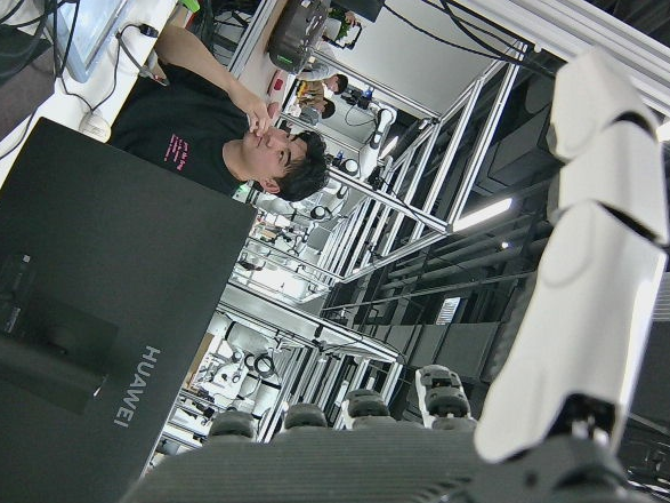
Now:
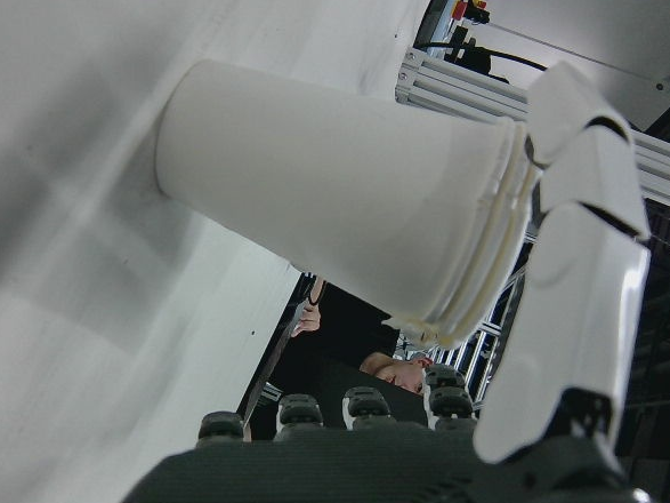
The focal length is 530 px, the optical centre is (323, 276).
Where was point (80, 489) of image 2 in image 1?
out of view
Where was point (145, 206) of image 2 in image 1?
out of view
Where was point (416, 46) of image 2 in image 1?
out of view
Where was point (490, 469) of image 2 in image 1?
on the gripper
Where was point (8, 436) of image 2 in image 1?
out of view
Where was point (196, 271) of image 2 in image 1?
out of view
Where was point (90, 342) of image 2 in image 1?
out of view
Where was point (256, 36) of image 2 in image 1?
out of view
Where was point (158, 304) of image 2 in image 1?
out of view
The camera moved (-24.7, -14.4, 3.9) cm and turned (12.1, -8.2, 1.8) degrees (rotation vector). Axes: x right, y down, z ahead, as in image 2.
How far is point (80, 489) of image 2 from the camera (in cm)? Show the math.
Match in image 1: out of view, so can't triangulate
Depth ≈ 23.2 cm
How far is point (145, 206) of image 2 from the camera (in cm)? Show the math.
Match in image 1: out of view, so can't triangulate
Depth ≈ 18.9 cm
